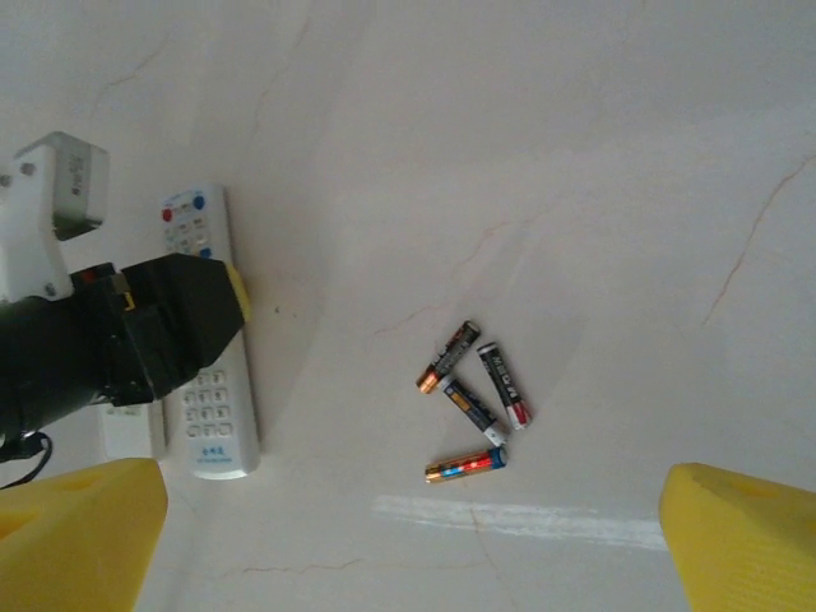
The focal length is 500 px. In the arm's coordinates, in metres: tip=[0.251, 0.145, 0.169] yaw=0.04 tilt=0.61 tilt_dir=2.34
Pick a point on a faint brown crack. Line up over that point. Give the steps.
Faint brown crack: at (780, 185)
Spot straight below the gripper: (552, 369)
Error right in the image: about 0.088 m
Error up in the image: about 0.080 m
Image right, in the arm's axes = (cos(yaw), sin(yaw)) = (cos(0.04), sin(0.04)) = (0.999, 0.040)
Image up, in the arm's axes = (-sin(yaw), cos(yaw)) = (-0.040, 0.999)
Move = error right * image right + error up * image up = 0.088 * (0.999, 0.040) + 0.080 * (-0.040, 0.999) = (0.085, 0.083) m
New position = tip + move = (0.251, 0.145) + (0.085, 0.083) = (0.336, 0.228) m
Distance to move = sqrt(0.085^2 + 0.083^2) = 0.119 m
Lined up already (within 0.02 m)? 0.119 >= 0.02, so no
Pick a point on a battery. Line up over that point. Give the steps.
Battery: at (491, 357)
Spot straight below the gripper: (552, 369)
Error right in the image: about -0.028 m
Error up in the image: about 0.005 m
Image right, in the arm's axes = (cos(yaw), sin(yaw)) = (cos(0.04), sin(0.04)) = (0.999, 0.040)
Image up, in the arm's axes = (-sin(yaw), cos(yaw)) = (-0.040, 0.999)
Move = error right * image right + error up * image up = -0.028 * (0.999, 0.040) + 0.005 * (-0.040, 0.999) = (-0.028, 0.004) m
New position = tip + move = (0.251, 0.145) + (-0.028, 0.004) = (0.223, 0.149) m
Distance to move = sqrt((-0.028)^2 + 0.004^2) = 0.028 m
Lined up already (within 0.02 m)? 0.028 >= 0.02, so no
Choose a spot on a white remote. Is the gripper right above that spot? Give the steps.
White remote: at (217, 400)
Spot straight below the gripper: (552, 369)
Error right in the image: about -0.197 m
Error up in the image: about -0.031 m
Image right, in the arm's axes = (cos(yaw), sin(yaw)) = (cos(0.04), sin(0.04)) = (0.999, 0.040)
Image up, in the arm's axes = (-sin(yaw), cos(yaw)) = (-0.040, 0.999)
Move = error right * image right + error up * image up = -0.197 * (0.999, 0.040) + (-0.031) * (-0.040, 0.999) = (-0.196, -0.039) m
New position = tip + move = (0.251, 0.145) + (-0.196, -0.039) = (0.055, 0.106) m
Distance to move = sqrt((-0.196)^2 + (-0.039)^2) = 0.200 m
Lined up (within 0.02 m)? 0.200 >= 0.02, so no
